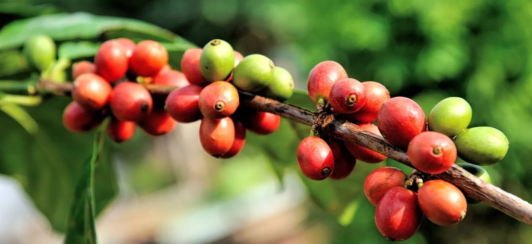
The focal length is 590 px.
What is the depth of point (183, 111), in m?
0.203
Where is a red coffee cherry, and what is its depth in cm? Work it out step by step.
Pixel: (398, 214)
Endpoints: (394, 240), (401, 187)
Size in pixels = √((401 - 394)² + (240 - 187)²) = 53 px
True size ≈ 1.5 cm
Depth = focal length × true size / size in pixels = 590 × 1.5 / 53 = 16.7 cm
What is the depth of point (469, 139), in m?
0.167
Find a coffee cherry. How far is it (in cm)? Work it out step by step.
Pixel: (481, 145)
Endpoints: (454, 144), (508, 146)
Size in pixels = √((508 - 454)² + (146 - 144)²) = 54 px
True size ≈ 1.5 cm
Depth = focal length × true size / size in pixels = 590 × 1.5 / 54 = 16.4 cm
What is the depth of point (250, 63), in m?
0.198
